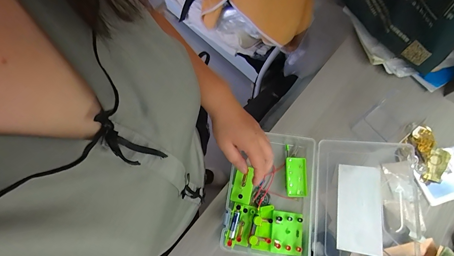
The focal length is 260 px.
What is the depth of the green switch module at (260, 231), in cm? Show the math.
Opposite edges: (263, 206), (258, 250)
Real size ≈ 8.3 cm
Size in the image = √((263 − 258)² + (250 − 206)²) = 44 px
Depth = focal length × real size ÷ size in the image = 260 × 8.3 ÷ 44 = 49.0 cm
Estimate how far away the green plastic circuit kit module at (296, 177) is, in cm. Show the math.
Opposite edges: (295, 157), (296, 197)
Real size ≈ 7.9 cm
Size in the image = √((296 − 295)² + (197 − 157)²) = 40 px
Depth = focal length × real size ÷ size in the image = 260 × 7.9 ÷ 40 = 51.4 cm
